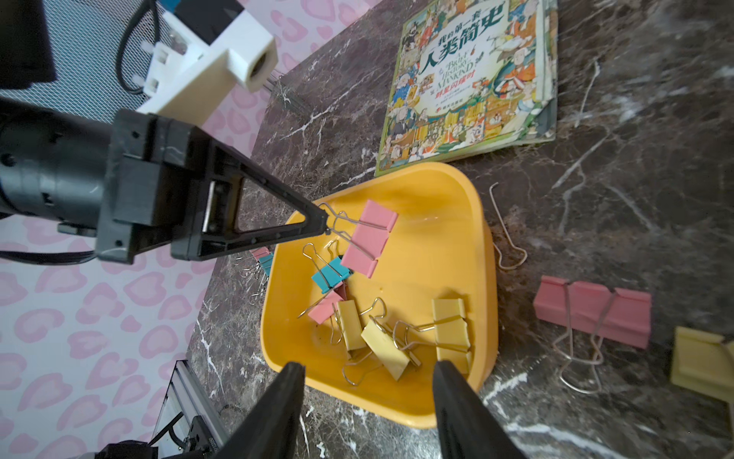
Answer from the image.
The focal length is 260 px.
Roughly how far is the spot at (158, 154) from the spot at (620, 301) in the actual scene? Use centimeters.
24.9 cm.
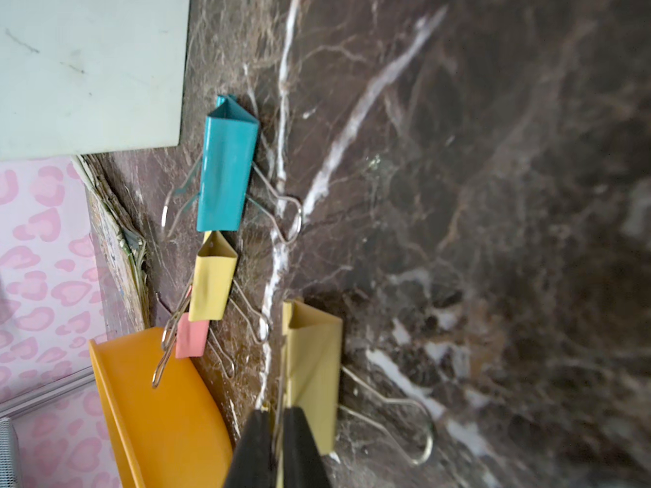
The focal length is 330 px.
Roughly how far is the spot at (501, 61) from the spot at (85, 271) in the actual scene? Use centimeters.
79.2 cm.
